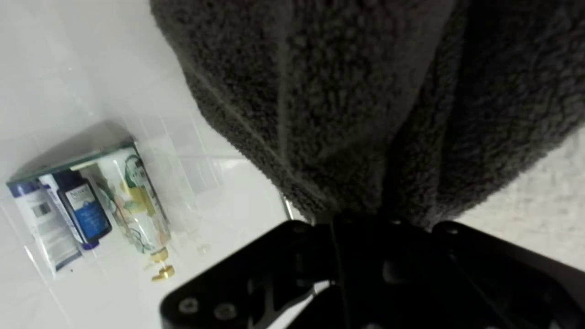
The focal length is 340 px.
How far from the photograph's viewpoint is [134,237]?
0.794 metres

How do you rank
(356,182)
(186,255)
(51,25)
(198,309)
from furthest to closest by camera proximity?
(186,255)
(51,25)
(356,182)
(198,309)

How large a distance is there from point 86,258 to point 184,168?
1.207 ft

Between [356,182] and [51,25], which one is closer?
[356,182]

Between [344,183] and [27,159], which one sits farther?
[27,159]

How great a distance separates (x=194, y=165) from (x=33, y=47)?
1.425 feet

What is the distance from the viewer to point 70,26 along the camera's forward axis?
738mm

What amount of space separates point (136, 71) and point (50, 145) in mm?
288

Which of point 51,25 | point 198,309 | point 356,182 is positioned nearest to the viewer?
point 198,309

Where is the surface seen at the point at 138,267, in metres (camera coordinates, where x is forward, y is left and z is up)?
(0.922, 0.423, -0.278)

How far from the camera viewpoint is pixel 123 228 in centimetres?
81.0

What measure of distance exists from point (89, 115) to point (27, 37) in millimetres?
195

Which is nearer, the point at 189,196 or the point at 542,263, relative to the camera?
the point at 542,263

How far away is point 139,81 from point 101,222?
1.169 feet

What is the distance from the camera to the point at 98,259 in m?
0.859

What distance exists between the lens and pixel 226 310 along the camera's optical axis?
0.087 meters

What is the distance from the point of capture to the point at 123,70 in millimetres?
720

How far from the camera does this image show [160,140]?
0.753 metres

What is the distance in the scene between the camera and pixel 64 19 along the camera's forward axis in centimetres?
73.9

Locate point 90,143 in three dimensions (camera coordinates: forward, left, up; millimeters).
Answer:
(821, 493, 55)

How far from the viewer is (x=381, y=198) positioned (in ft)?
0.470

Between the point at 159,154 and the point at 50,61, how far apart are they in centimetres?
31.6

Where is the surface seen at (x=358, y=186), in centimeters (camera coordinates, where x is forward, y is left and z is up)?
(13.5, -2.7, -0.8)
